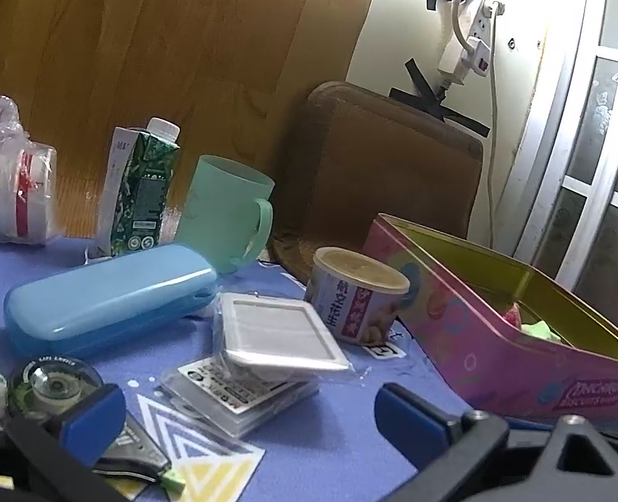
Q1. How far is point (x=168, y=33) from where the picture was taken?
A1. Point (x=168, y=33) lies at roughly 41.5 centimeters from the camera.

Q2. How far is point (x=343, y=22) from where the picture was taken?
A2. Point (x=343, y=22) lies at roughly 50.5 centimeters from the camera.

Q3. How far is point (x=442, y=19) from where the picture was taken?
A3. Point (x=442, y=19) lies at roughly 57.3 centimeters from the camera.

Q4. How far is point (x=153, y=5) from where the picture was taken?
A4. Point (x=153, y=5) lies at roughly 39.4 centimeters from the camera.

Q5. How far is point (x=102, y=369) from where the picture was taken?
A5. Point (x=102, y=369) lies at roughly 21.0 centimeters from the camera.

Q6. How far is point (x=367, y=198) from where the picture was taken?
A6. Point (x=367, y=198) lies at roughly 58.1 centimeters from the camera.

